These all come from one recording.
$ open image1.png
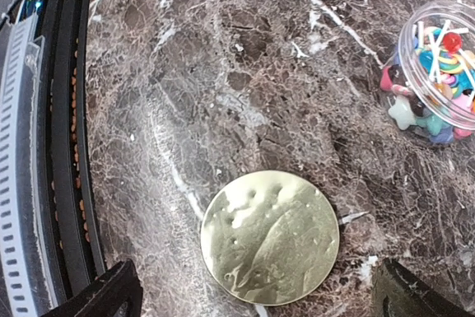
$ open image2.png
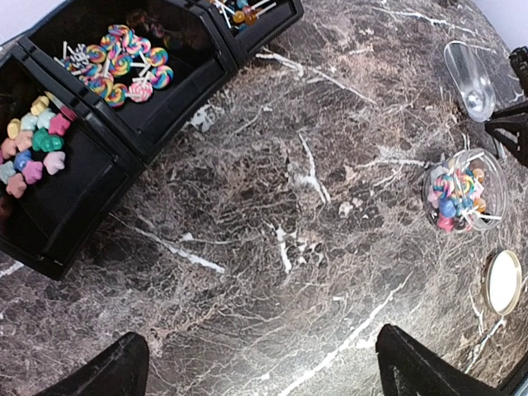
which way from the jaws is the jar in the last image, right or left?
Right.
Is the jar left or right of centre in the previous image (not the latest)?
Right.
